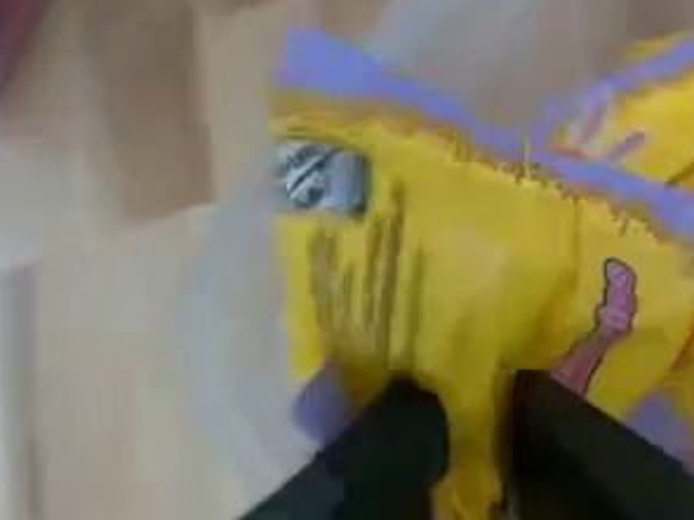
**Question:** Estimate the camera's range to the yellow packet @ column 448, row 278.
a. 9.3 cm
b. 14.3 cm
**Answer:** a

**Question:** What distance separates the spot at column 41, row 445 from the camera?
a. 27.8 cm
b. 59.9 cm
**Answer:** a

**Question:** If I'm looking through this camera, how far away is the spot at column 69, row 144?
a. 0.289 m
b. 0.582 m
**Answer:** a

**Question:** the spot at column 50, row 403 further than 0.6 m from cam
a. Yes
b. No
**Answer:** b

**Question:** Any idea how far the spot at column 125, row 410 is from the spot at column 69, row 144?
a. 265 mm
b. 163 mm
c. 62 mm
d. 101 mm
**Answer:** d

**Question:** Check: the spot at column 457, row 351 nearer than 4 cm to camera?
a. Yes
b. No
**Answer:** b

